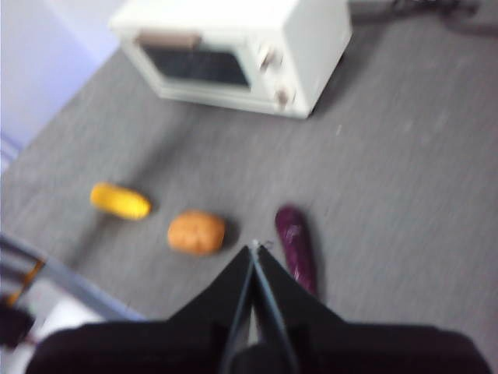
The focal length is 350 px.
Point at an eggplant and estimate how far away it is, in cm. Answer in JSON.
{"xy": [297, 248], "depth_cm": 45.9}
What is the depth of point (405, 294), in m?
0.42
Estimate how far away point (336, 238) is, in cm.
48.7
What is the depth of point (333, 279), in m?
0.46
